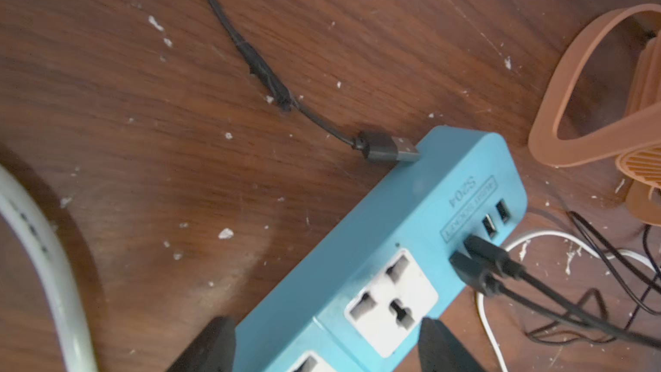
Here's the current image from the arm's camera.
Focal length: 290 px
Does the direction the gripper faces take it within 0.92 in of the black USB plug at (383,148)? True or false?
=> False.
Does the direction the gripper faces take it within 0.3 in of the power strip? True or false?
=> False.
remaining gripper advance to the black USB plug at (383,148)? Reply in plain English.
=> The black USB plug at (383,148): 2.1 in.
Camera-to-power strip range? Reply in plain English.
=> 4.3 in from the camera.
